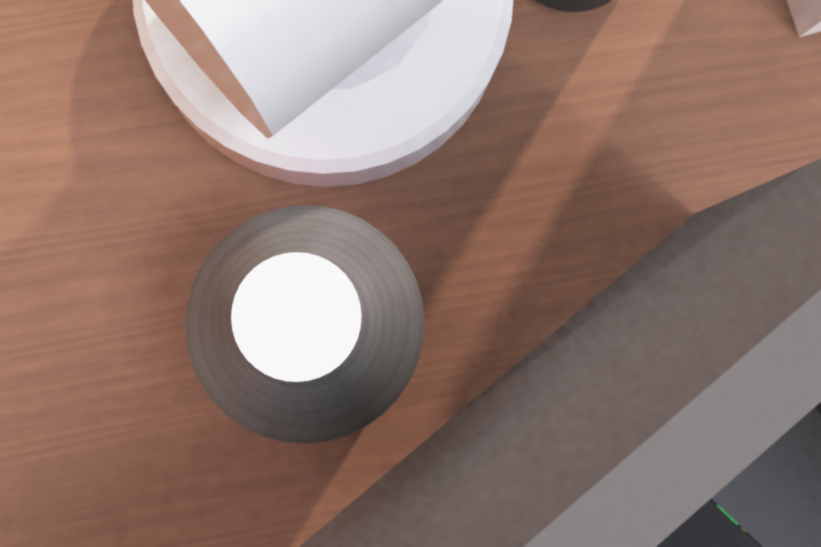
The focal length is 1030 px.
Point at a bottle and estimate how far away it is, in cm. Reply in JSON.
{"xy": [304, 324], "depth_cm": 24.1}
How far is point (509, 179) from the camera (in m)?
0.39
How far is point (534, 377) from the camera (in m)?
0.32
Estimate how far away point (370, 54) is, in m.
0.26
